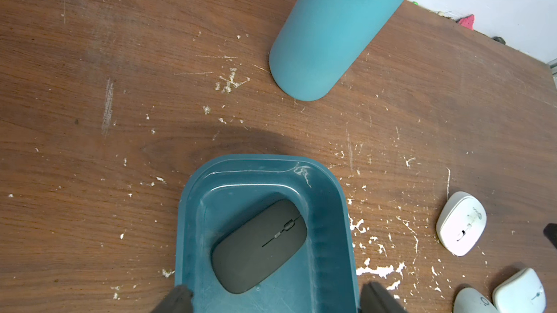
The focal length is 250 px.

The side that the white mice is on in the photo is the right.
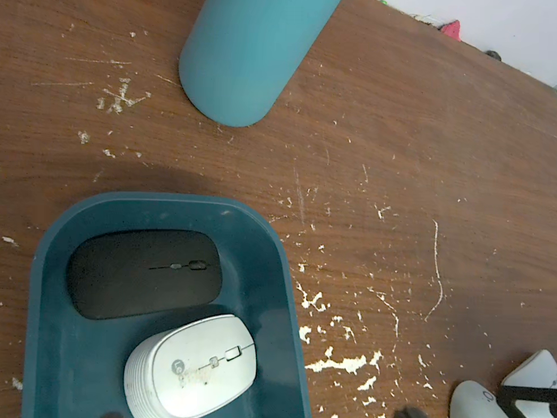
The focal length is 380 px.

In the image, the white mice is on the right.
